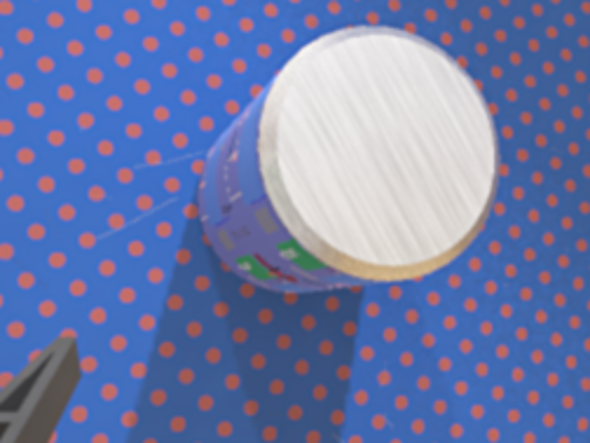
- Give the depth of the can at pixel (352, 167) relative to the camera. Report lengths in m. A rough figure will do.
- around 0.23 m
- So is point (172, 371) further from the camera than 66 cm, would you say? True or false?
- false
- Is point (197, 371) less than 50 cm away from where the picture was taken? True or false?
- true
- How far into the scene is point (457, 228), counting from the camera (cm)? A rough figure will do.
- around 24 cm
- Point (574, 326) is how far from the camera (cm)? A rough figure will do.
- around 37 cm
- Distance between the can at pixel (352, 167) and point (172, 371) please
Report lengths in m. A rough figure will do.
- around 0.13 m
